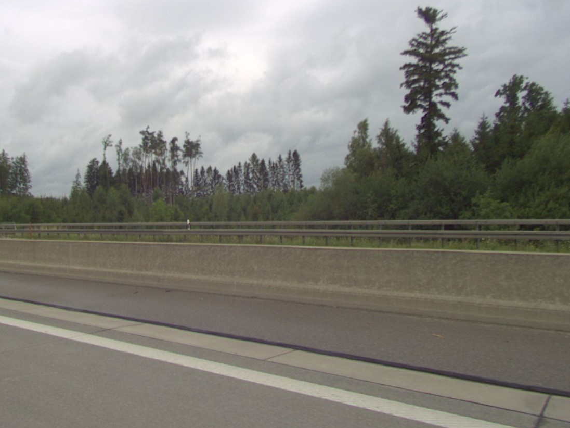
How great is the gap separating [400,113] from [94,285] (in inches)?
2211

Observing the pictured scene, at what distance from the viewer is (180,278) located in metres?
9.90

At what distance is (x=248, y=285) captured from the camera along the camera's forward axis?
29.9 feet

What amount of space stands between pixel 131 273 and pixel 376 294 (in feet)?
17.4

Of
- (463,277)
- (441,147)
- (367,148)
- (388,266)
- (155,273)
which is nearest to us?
(463,277)

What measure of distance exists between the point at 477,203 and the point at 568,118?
33.6 ft

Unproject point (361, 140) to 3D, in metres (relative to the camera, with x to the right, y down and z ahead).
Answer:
(8.54, -8.37, 63.12)

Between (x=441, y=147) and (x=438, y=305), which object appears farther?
(x=441, y=147)

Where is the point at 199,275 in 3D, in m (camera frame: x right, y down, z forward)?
(-1.62, 1.13, 9.73)

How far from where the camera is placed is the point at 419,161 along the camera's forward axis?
5625 cm

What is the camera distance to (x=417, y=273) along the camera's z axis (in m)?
7.73

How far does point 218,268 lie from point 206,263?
29 cm

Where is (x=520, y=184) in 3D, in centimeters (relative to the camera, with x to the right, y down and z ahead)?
(1739, -220, 4297)

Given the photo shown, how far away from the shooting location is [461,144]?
58024 mm

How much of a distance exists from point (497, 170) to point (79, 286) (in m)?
46.2

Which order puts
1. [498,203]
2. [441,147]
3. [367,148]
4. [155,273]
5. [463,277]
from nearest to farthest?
[463,277], [155,273], [498,203], [367,148], [441,147]

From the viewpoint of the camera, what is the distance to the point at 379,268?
8055 mm

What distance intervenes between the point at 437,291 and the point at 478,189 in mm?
39588

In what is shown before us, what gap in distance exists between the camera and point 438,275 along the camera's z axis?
7.62 m

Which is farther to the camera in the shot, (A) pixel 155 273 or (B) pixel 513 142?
(B) pixel 513 142

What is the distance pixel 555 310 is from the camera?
685 cm

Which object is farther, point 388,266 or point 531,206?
point 531,206

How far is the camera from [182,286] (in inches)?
387
